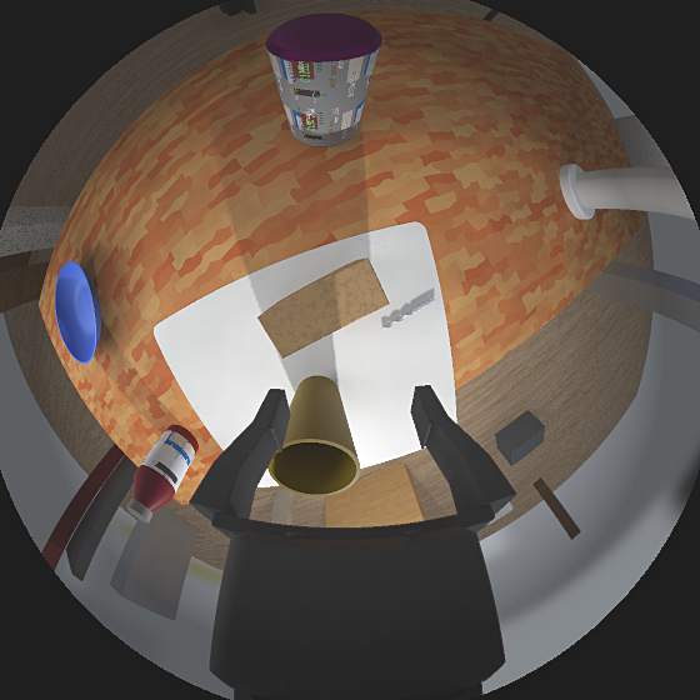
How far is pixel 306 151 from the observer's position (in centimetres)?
15.6

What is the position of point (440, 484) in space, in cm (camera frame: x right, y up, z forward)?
(72.1, -107.0, 151.8)

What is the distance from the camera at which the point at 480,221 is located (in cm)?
19.1

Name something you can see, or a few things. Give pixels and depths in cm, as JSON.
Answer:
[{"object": "bowl", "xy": [91, 321], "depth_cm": 17.7}, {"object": "cup", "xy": [316, 459], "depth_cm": 19.0}, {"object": "box", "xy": [324, 306], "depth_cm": 14.4}, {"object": "bottle", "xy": [161, 471], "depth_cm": 17.7}, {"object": "can", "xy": [324, 106], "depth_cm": 9.1}]

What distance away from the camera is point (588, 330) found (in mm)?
1160

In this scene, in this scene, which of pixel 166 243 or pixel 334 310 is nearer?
pixel 334 310

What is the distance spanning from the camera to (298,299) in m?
0.140

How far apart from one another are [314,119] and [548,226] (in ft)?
0.985

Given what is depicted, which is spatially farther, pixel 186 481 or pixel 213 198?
pixel 186 481

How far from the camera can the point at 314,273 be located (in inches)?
7.88

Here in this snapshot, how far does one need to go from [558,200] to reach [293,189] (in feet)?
1.146

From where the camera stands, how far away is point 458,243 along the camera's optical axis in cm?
19.9

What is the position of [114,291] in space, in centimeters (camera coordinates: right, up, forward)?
(-29.9, 7.4, 17.5)

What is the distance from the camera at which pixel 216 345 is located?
0.707ft

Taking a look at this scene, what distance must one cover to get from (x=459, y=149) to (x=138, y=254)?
0.374 m

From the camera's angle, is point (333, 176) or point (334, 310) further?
point (333, 176)

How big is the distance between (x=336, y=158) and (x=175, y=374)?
11.57 inches

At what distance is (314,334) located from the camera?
0.491 feet
